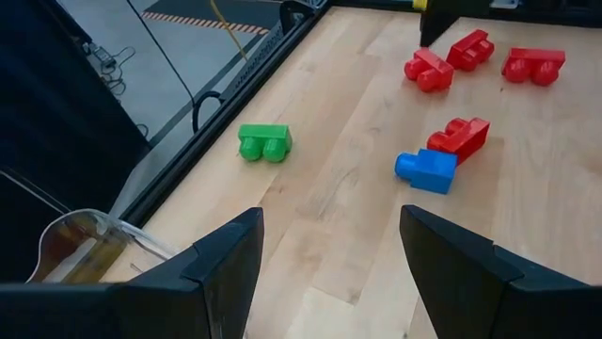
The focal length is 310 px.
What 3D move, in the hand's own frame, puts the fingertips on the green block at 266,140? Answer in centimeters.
5.7 centimetres left; 3.7 centimetres down; 27.4 centimetres forward

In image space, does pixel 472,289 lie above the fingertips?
no

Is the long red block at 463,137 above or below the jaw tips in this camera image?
above

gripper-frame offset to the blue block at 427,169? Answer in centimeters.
11.8 centimetres right; 4.9 centimetres down; 20.2 centimetres forward

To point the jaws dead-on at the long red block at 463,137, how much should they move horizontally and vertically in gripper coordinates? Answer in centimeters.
16.4 centimetres right; 2.2 centimetres down

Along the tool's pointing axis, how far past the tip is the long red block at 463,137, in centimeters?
23.0 centimetres

